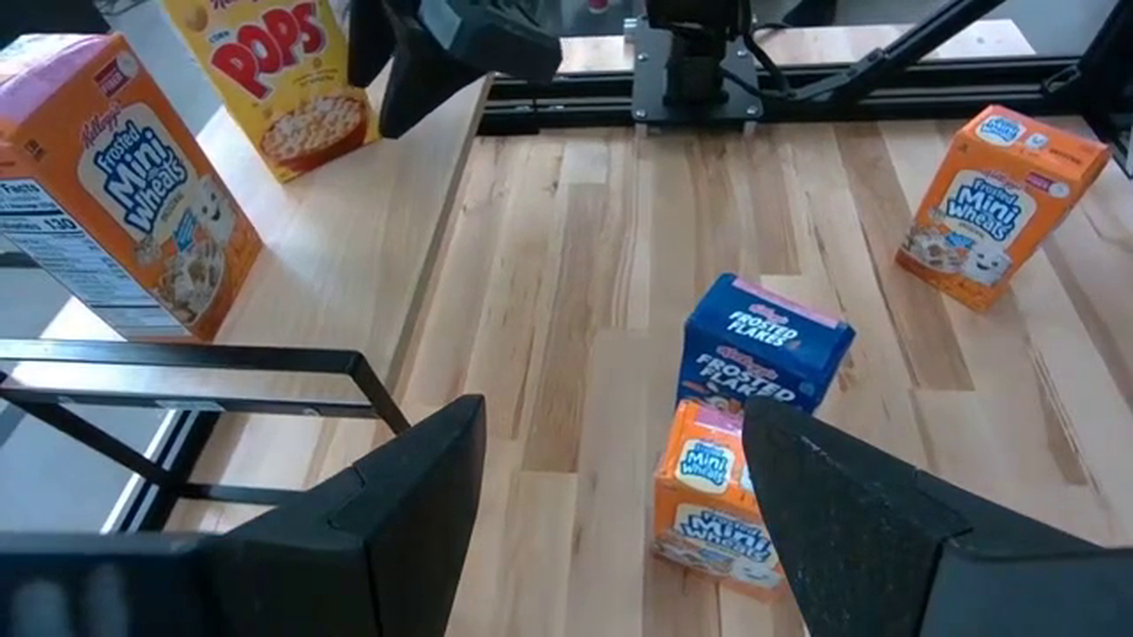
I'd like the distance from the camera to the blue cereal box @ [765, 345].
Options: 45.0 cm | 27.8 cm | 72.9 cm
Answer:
27.8 cm
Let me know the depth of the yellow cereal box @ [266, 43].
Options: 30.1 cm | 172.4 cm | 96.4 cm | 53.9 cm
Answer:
30.1 cm
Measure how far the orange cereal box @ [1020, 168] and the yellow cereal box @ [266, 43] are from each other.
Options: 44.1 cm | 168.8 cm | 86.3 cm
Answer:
44.1 cm
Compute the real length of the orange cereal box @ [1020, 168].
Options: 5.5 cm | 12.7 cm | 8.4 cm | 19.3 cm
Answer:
12.7 cm
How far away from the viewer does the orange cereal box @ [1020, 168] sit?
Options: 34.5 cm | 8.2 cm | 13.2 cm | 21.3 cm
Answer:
34.5 cm
